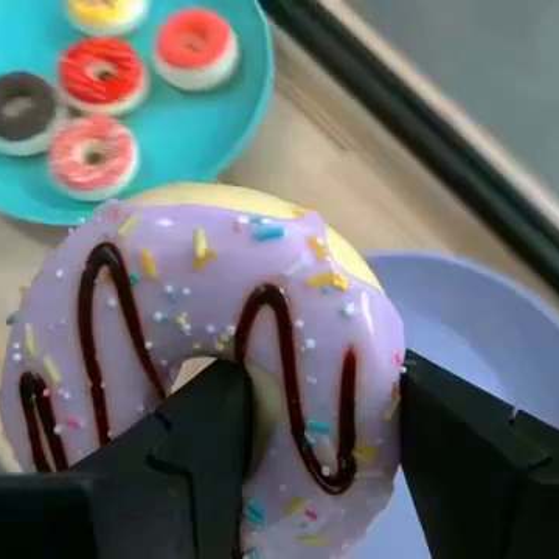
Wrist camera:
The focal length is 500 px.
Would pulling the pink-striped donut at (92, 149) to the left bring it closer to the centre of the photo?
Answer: No.
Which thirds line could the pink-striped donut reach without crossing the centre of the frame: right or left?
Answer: Left.
